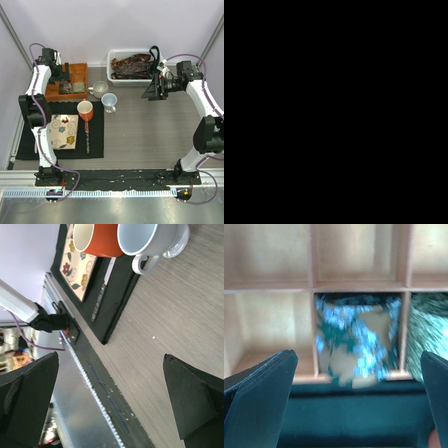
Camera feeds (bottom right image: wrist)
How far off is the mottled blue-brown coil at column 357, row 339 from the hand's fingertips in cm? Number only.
2.3

